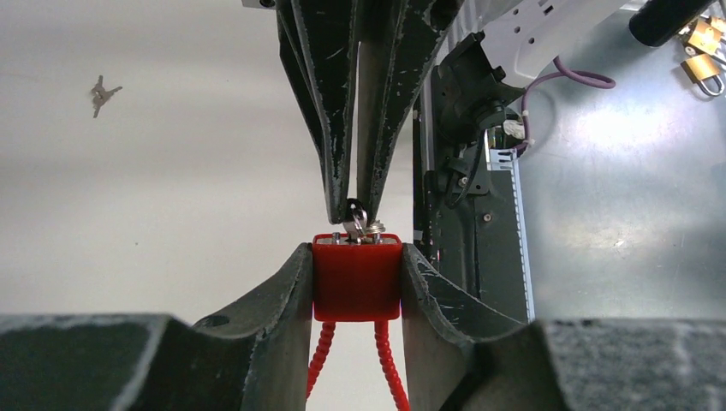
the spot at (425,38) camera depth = 4.1 in
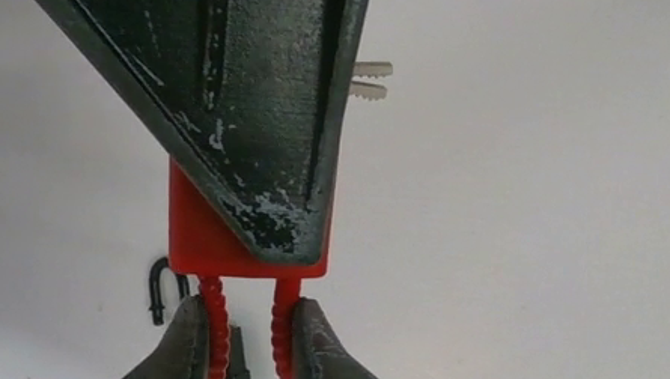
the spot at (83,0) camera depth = 3.9 in
